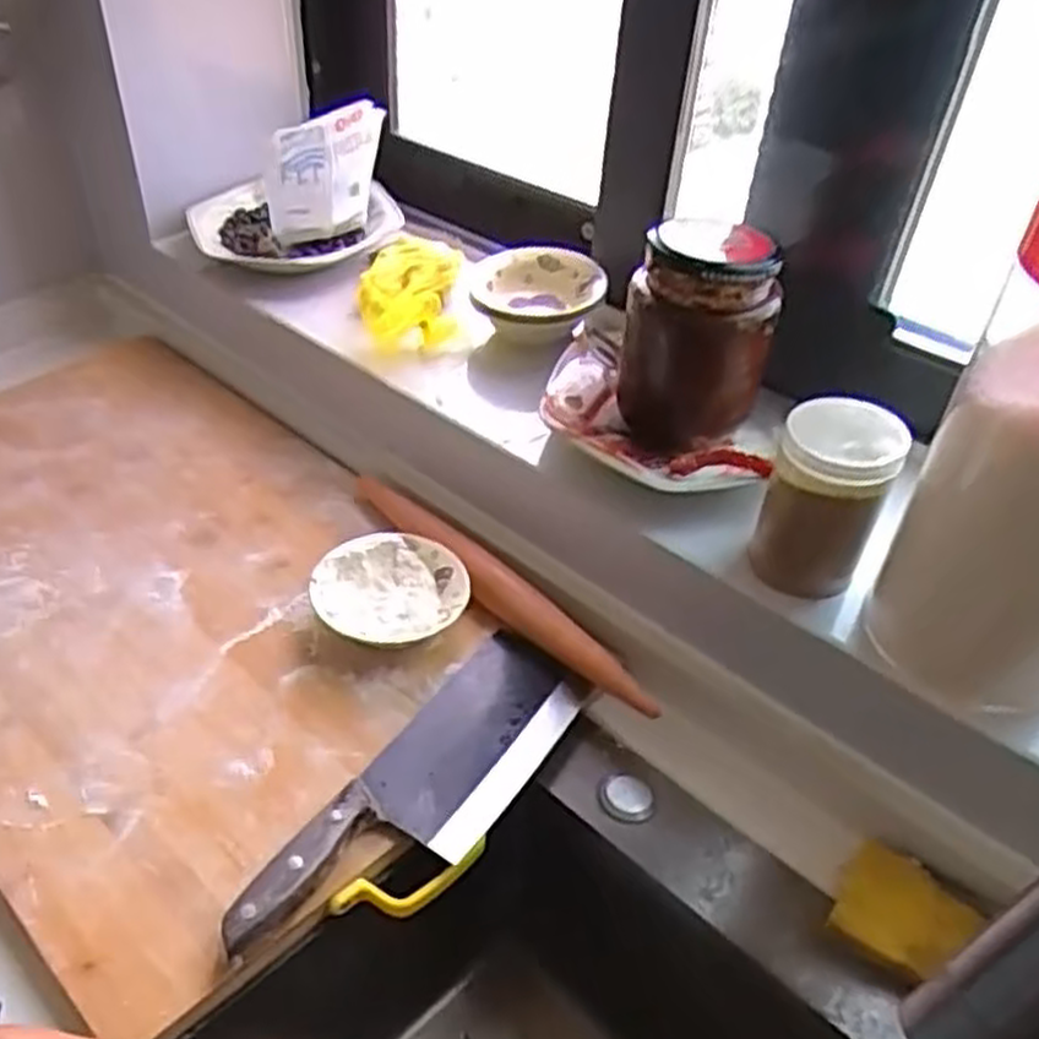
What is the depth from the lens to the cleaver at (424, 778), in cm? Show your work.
Edges: (534, 648), (230, 962)
True size across the line of sight ≈ 26.6 cm
Apparent size = √((534 − 230)² + (962 − 648)²) = 437 px
Focal length ≈ 940 px
Depth = focal length × true size / apparent size = 940 × 26.6 / 437 = 57.2 cm
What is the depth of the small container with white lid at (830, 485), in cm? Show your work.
Edges: (863, 400), (779, 591)
True size across the line of sight ≈ 12.2 cm
Apparent size = √((863 − 779)² + (591 − 400)²) = 209 px
Depth = focal length × true size / apparent size = 940 × 12.2 / 209 = 54.9 cm
